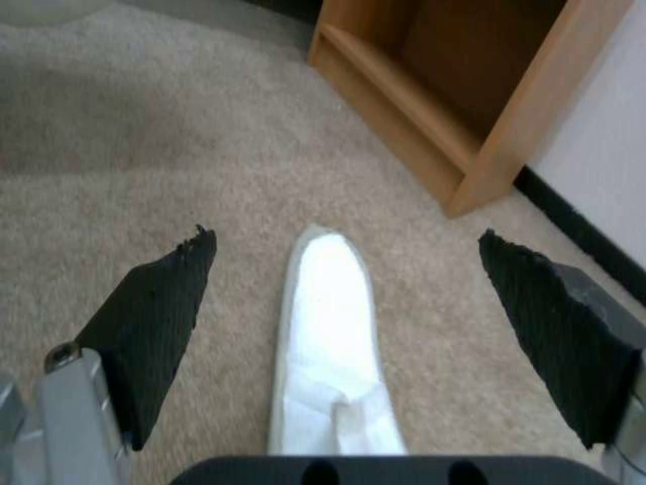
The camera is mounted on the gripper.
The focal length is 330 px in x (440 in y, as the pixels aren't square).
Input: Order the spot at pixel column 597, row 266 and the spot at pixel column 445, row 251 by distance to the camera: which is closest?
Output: The spot at pixel column 445, row 251
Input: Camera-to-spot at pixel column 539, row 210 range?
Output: 74.9 cm
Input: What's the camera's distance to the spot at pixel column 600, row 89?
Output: 66.5 cm
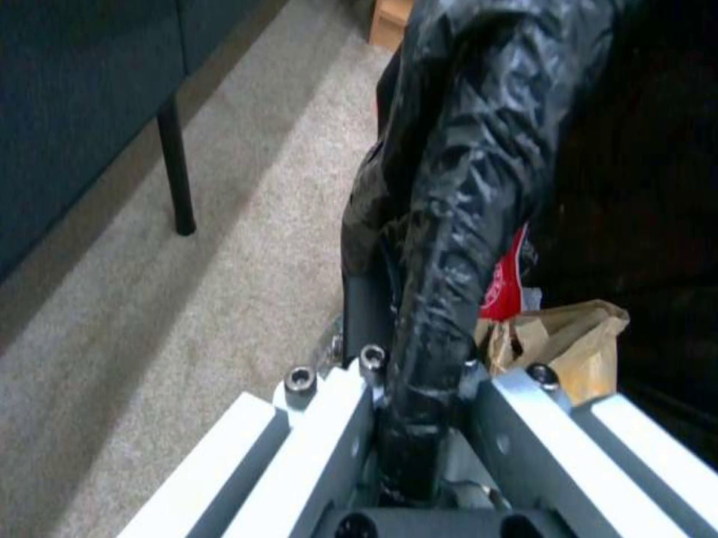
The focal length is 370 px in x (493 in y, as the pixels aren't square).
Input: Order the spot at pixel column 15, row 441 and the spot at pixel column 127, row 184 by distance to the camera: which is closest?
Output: The spot at pixel column 15, row 441
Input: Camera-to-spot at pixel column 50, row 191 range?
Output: 26.5 cm
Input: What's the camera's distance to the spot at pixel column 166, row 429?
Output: 40.2 cm
